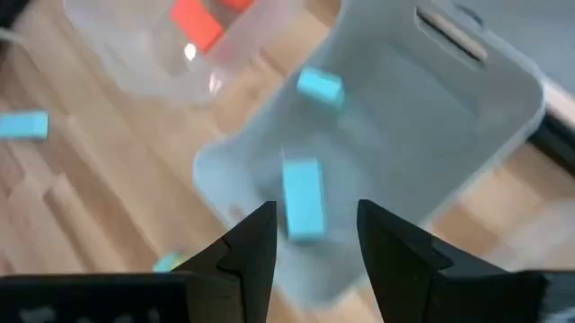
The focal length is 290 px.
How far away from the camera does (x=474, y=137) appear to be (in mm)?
230

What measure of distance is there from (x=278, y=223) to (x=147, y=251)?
0.157 meters

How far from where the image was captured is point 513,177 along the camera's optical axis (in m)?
0.225

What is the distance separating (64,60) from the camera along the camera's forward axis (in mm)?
369

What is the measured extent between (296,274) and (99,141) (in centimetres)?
28.6

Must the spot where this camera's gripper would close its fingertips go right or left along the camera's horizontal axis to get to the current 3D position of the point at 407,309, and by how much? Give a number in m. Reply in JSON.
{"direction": "right", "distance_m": 0.017}

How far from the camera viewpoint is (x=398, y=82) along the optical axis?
252mm

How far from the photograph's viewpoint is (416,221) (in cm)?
23.9

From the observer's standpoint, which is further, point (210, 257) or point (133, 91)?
point (133, 91)

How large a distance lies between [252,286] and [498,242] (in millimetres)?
232

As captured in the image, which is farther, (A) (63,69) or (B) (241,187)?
(A) (63,69)

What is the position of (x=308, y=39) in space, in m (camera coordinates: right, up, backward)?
(0.015, 0.120, -0.282)

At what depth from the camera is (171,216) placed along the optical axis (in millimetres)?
306

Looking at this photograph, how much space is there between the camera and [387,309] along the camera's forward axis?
0.080 meters

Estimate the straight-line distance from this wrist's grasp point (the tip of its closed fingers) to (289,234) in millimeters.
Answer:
135

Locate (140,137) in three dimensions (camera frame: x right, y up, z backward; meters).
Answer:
(-0.172, 0.028, -0.326)

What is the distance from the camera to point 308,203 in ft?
0.770

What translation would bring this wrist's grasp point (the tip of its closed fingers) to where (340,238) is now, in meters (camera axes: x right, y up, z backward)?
(0.031, -0.048, -0.147)

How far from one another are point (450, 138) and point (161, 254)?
299 millimetres

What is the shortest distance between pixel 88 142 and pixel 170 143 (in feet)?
0.382

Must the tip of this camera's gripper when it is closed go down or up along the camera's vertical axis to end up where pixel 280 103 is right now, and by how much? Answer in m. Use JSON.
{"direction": "up", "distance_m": 0.069}

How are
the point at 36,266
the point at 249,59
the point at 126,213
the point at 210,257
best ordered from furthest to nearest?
1. the point at 36,266
2. the point at 126,213
3. the point at 249,59
4. the point at 210,257

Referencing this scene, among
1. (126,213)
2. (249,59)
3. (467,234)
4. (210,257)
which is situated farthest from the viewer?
(126,213)

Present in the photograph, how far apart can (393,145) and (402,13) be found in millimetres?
102

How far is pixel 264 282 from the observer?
82mm

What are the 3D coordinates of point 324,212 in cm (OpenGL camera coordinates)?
(2.6, -4.0, -23.7)

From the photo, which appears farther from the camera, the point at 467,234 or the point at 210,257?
the point at 467,234
